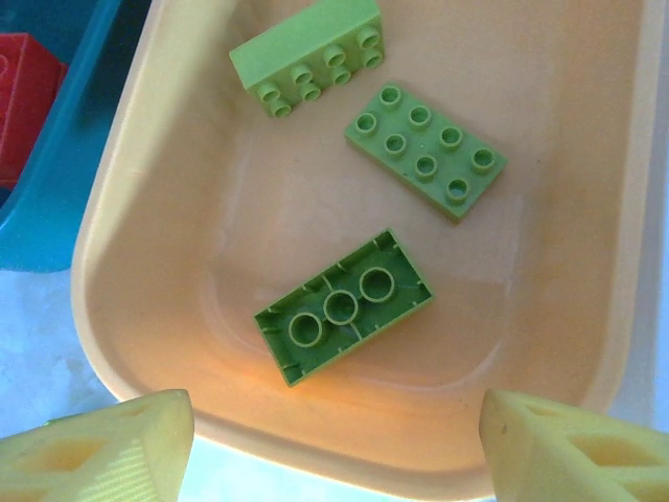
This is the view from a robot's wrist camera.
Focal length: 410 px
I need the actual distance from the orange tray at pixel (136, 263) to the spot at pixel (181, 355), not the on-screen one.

0.038 m.

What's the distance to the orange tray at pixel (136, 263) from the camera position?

0.152 m.

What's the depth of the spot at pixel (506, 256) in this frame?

0.166 m.

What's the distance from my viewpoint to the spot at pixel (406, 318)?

0.169 m.

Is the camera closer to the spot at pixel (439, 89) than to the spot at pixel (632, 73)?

No.

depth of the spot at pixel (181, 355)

0.155 m.

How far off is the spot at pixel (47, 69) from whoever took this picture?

0.195 m.

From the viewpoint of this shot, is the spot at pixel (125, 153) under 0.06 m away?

No.

